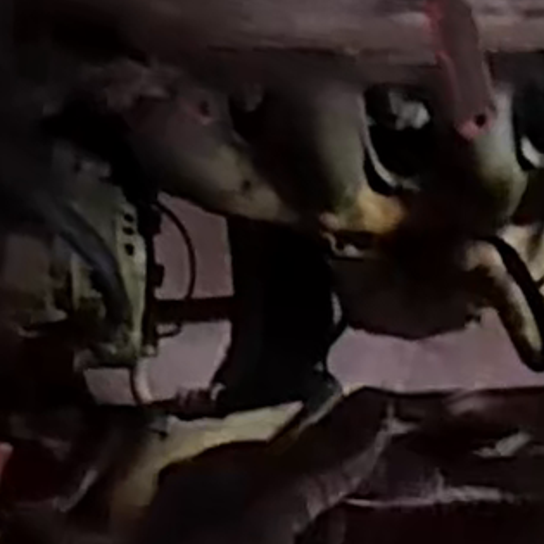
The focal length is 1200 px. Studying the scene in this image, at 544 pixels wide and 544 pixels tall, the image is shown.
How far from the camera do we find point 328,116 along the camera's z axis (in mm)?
625

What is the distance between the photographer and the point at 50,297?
1.961 feet

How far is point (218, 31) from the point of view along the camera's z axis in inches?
20.48

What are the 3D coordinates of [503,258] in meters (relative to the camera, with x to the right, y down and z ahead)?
(0.129, -0.007, 0.667)

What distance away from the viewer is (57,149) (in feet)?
1.900

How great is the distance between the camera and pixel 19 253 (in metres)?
0.580

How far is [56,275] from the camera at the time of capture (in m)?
0.601

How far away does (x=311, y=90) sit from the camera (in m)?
0.614

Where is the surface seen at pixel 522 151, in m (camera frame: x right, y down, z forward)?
(0.133, -0.064, 0.639)

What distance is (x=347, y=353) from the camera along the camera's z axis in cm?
133.2

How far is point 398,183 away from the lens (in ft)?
2.129
